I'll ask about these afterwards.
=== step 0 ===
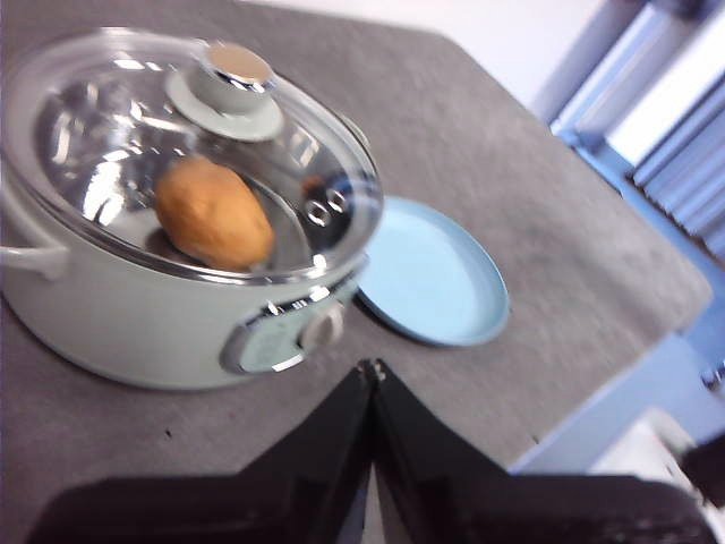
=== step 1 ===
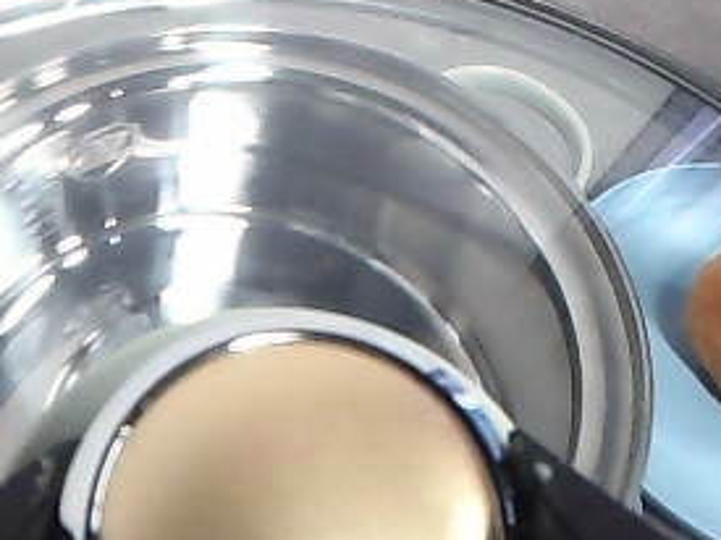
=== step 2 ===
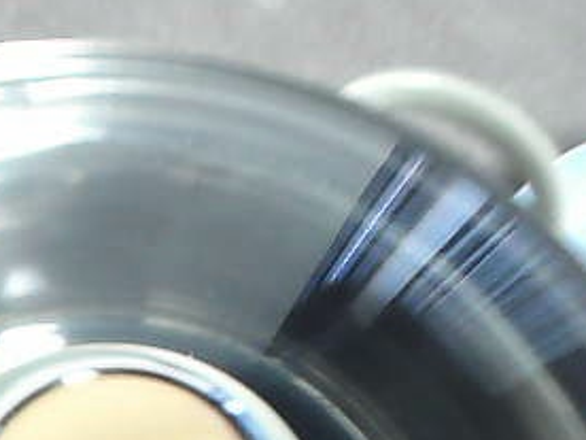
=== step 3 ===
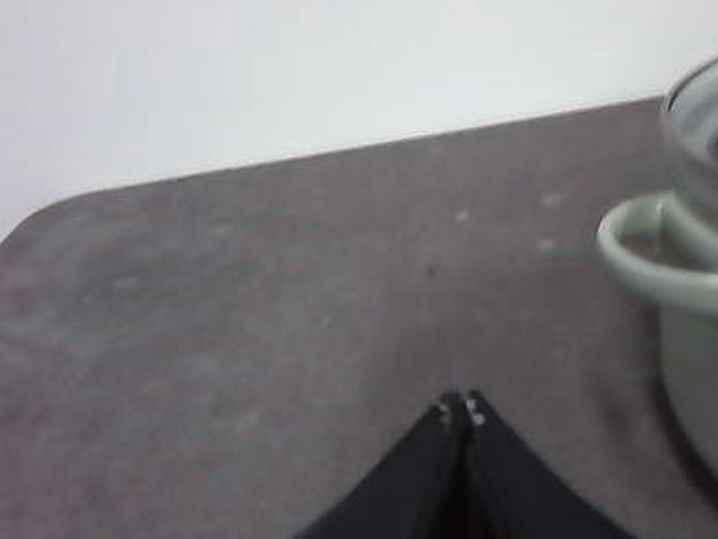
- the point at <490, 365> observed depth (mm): 430
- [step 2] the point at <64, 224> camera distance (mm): 240
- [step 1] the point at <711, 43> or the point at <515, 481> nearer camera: point at <515, 481>
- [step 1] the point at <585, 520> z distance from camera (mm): 108
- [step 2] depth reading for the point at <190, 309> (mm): 259
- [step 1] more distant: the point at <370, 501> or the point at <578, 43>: point at <578, 43>
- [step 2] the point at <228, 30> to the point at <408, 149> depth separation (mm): 186
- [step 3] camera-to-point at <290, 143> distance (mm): 795
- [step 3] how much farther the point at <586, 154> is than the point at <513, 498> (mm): 581
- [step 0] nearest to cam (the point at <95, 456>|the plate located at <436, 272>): point at <95, 456>
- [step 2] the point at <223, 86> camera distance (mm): 231
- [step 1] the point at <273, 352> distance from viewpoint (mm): 112
